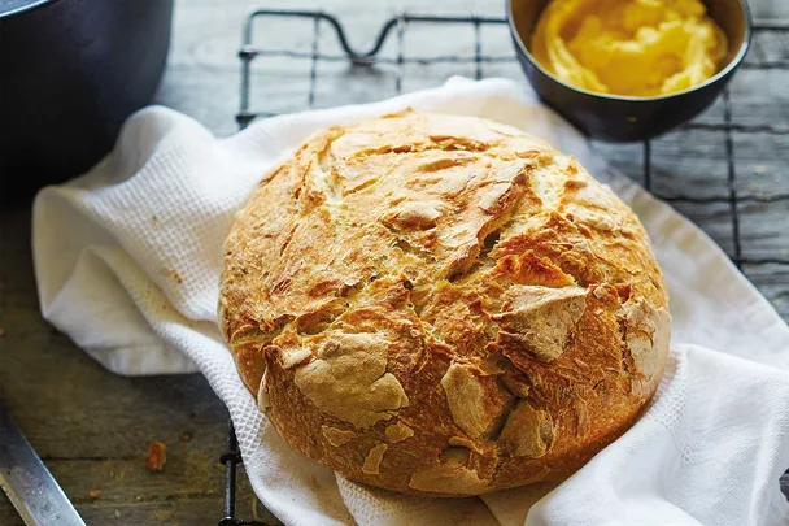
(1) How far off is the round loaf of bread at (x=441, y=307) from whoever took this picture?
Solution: Approximately 69.6 centimetres.
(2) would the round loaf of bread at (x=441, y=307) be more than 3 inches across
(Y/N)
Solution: Y
